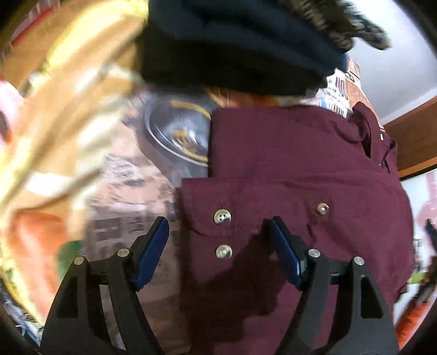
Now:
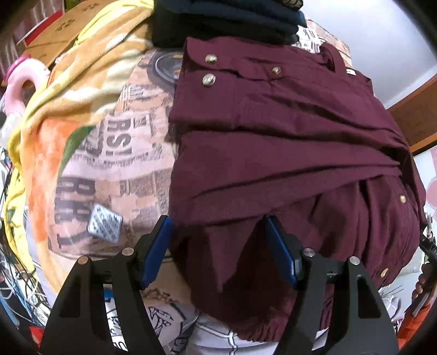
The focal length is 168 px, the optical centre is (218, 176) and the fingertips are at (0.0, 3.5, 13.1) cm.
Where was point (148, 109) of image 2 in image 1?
[142, 201]
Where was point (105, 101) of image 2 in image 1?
[83, 186]
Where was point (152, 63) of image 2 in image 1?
[143, 117]
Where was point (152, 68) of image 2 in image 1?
[142, 126]
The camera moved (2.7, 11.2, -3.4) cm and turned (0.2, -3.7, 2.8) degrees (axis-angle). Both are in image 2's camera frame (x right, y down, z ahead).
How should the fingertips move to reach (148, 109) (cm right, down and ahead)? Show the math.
Match in image 1: (142, 201)
Lens distortion: too large to triangulate
Estimated depth ≈ 18.3 cm
Right of the camera ≈ -8.7 cm
Down from the camera ≈ -8.3 cm
From the fingertips = (right, down, depth) - fingertips = (-8.7, -8.3, 18.3) - (0.0, 3.5, 13.1) = (-8.7, -11.8, 5.2) cm
Would closing now pinch that exact spot? no
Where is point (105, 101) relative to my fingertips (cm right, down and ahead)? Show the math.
Match in image 1: (83, 186)
Lens distortion: too large to triangulate
Estimated depth ≈ 16.2 cm
Right of the camera ≈ -14.5 cm
Down from the camera ≈ -9.5 cm
From the fingertips = (right, down, depth) - fingertips = (-14.5, -9.5, 16.2) - (0.0, 3.5, 13.1) = (-14.5, -13.0, 3.1) cm
Would closing now pinch that exact spot? no
